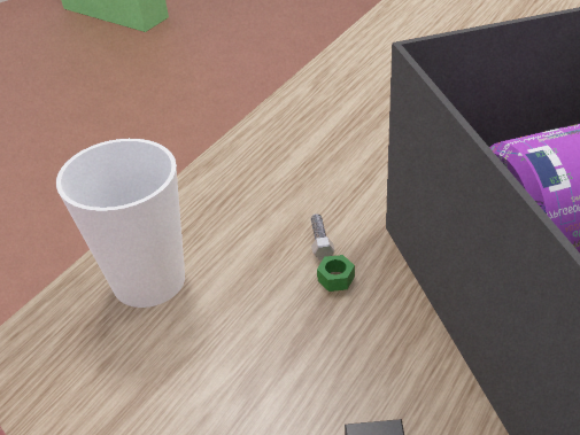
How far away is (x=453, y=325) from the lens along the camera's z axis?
0.500m

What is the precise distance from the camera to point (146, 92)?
2.062m

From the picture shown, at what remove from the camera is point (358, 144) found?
0.697 m

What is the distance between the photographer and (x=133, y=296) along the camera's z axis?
54.4 centimetres

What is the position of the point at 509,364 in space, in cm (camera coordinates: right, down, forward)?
(13.3, 8.9, 42.2)

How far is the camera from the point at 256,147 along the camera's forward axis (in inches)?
27.68

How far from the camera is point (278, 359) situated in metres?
0.506

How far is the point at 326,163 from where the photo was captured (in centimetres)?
67.7

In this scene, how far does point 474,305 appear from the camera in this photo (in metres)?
0.454

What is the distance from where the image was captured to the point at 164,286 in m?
0.545
